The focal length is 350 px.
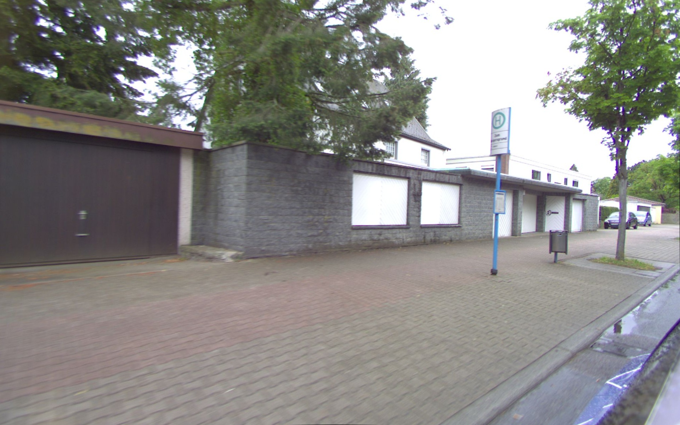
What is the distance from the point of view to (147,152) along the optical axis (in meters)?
7.68

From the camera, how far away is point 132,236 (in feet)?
24.8

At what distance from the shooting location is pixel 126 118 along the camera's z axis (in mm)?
8763

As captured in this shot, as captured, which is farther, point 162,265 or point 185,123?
point 185,123

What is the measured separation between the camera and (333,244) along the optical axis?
8.84m

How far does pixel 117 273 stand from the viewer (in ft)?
19.1

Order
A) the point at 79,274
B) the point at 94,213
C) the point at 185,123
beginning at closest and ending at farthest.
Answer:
1. the point at 79,274
2. the point at 94,213
3. the point at 185,123

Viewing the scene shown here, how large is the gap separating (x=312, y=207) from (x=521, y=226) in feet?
46.9

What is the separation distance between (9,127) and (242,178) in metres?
4.09

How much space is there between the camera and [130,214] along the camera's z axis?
7.50 meters

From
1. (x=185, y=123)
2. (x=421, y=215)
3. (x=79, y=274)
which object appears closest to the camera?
(x=79, y=274)

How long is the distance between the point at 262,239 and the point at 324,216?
5.65 ft

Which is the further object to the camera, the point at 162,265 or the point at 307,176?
the point at 307,176

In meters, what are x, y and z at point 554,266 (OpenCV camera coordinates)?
(5.39, 1.37, 8.63)

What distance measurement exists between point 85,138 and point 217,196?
108 inches

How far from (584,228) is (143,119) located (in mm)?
25187

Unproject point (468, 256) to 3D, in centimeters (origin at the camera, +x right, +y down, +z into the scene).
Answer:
(352, 123, 927)

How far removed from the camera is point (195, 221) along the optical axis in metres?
8.45

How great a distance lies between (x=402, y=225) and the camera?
34.4 ft

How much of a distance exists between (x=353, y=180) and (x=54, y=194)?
6.47m

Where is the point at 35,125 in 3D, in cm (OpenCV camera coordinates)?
(-536, -142, 628)

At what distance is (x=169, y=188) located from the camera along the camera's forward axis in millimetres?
8022

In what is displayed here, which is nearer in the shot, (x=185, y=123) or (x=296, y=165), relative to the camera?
(x=296, y=165)
